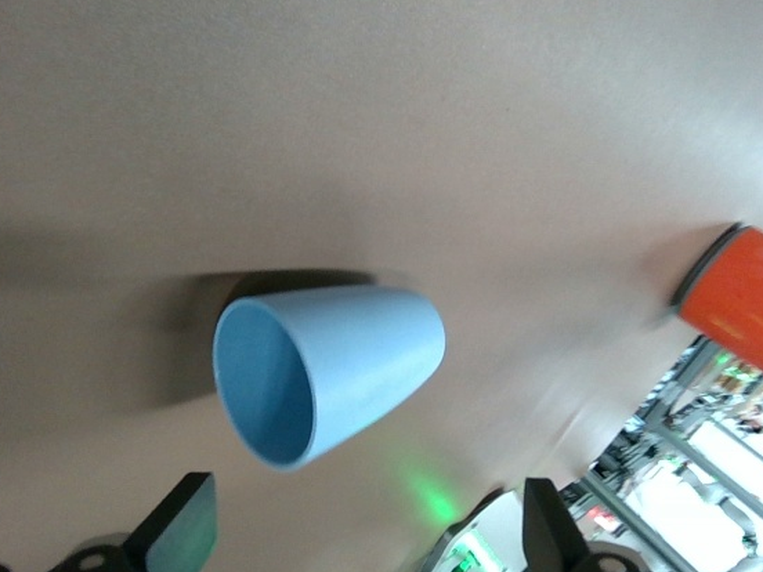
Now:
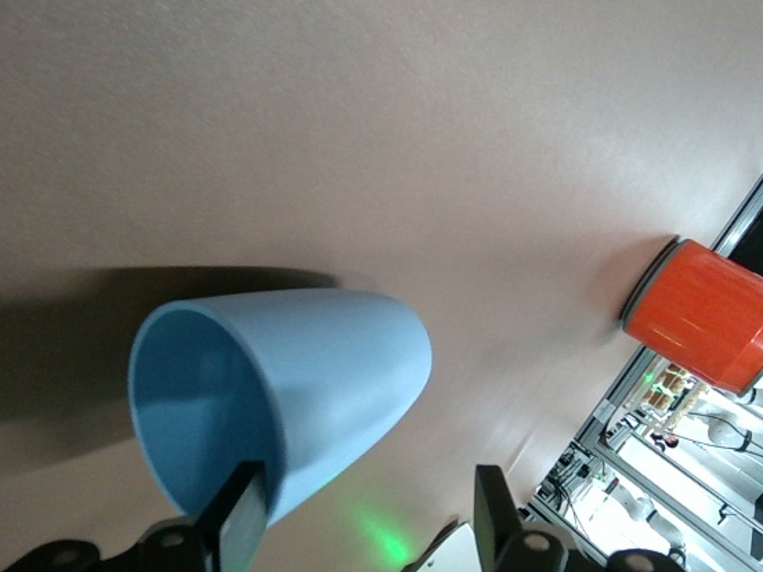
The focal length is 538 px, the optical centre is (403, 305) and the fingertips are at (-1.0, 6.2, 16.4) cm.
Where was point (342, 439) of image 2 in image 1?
[357, 413]
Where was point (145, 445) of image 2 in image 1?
[222, 407]
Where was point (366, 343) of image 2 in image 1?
[388, 331]
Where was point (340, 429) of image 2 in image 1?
[359, 401]
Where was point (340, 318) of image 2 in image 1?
[369, 311]
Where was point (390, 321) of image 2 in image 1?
[409, 312]
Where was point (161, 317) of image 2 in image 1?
[233, 310]
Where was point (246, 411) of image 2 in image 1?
[295, 384]
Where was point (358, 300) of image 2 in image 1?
[386, 296]
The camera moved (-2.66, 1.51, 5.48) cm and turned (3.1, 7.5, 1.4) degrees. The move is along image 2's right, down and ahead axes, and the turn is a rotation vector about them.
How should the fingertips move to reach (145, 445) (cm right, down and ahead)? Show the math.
In image 1: (222, 407)
Lens distortion: small
With the camera's turn undone = (222, 407) rotated by (-3.1, -7.5, -1.4) degrees = (140, 450)
Disparity in x = 140 - 145 = -5 px, too small to triangulate
Estimated depth ≈ 17.6 cm
Right of the camera = (x - centre x) · depth / focal length = (145 - 403) · 17.6 / 538 = -8.4 cm
Down from the camera = (y - centre y) · depth / focal length = (445 - 305) · 17.6 / 538 = 4.6 cm
From the fingertips = (right, down, depth) - fingertips = (-8.4, 4.6, 17.6) - (-1.0, 6.2, 16.4) = (-7.4, -1.6, 1.2) cm
Between the fingers? no
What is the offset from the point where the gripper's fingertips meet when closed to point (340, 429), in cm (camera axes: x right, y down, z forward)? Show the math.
In image 1: (359, 401)
Lens distortion: small
With the camera's turn undone = (359, 401) rotated by (-3.1, -7.5, -1.4) degrees = (289, 436)
Disparity in x = 289 - 340 = -51 px
Pixels from centre = 289 - 403 = -114 px
Depth = (focal length · move right - pixels from centre · move ahead) / disparity = (538 · (-2.66) - (-114) · 5.48) / (-51) = (-1431.08 - (-624.72)) / (-51) = -806.36 / (-51) = 15.8 cm
Right of the camera = (x - centre x) · depth / focal length = (340 - 403) · 15.8 / 538 = -1.9 cm
Down from the camera = (y - centre y) · depth / focal length = (429 - 305) · 15.8 / 538 = 3.6 cm
From the fingertips = (right, down, depth) - fingertips = (-1.9, 3.6, 15.8) - (-1.0, 6.2, 16.4) = (-0.9, -2.6, -0.6) cm
Between the fingers? no
